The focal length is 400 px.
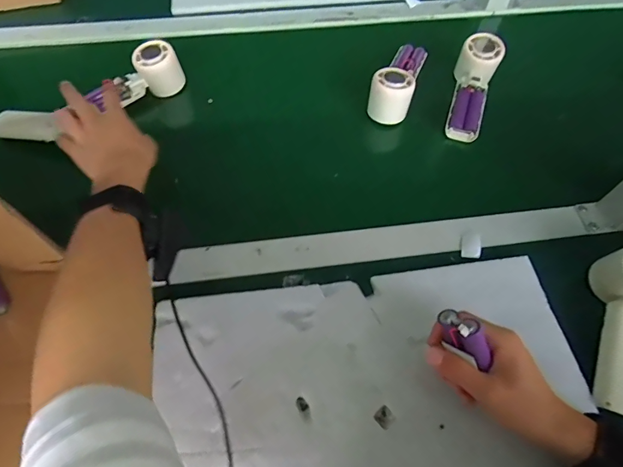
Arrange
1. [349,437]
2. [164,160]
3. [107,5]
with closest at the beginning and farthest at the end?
[349,437] → [164,160] → [107,5]

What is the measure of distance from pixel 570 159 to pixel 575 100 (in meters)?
0.209

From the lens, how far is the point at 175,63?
54.7 cm

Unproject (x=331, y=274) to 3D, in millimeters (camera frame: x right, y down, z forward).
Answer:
(22, 46, 438)

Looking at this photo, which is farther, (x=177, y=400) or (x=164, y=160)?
(x=164, y=160)

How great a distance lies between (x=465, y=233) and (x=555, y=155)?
600 millimetres

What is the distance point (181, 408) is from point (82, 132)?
30.8 cm

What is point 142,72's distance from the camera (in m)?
0.543

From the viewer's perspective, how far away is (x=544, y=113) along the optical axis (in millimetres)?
761

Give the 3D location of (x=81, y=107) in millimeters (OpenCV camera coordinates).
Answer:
(-257, -141, 442)

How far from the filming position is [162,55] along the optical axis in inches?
21.16

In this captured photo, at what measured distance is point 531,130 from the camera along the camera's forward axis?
2.766 ft

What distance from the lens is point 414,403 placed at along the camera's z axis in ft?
1.199

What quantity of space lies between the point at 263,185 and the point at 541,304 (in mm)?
388

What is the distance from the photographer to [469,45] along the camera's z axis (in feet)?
1.837

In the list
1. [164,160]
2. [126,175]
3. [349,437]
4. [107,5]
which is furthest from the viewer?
[107,5]

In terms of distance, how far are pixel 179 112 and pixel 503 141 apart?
0.742 metres

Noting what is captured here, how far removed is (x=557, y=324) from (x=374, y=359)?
0.187 m

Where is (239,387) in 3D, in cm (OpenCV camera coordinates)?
(-6.7, 14.3, 36.7)

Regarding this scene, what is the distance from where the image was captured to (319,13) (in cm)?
67.3

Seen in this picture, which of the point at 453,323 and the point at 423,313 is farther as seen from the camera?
the point at 423,313

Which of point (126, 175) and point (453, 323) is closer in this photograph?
point (453, 323)

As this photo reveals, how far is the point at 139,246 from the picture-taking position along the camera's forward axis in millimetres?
339
